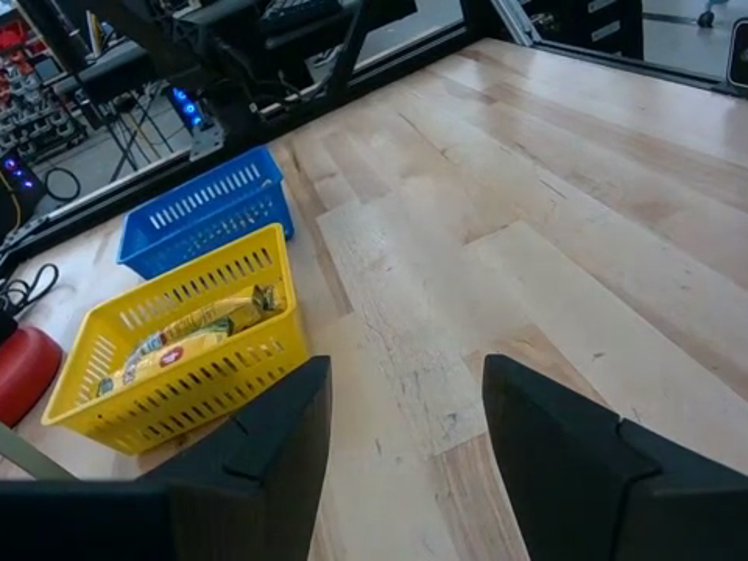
Which side of the frame should the arm head for if it wants to touch the blue basket at (x=181, y=211): left or right? left
If this photo were cut into a left photo and a right photo, which one, right or left, would the blue basket at (x=181, y=211) mostly be missing from? right
In the picture, is moving to the yellow basket at (x=170, y=402) from the centre a move towards or away from the right edge? away from
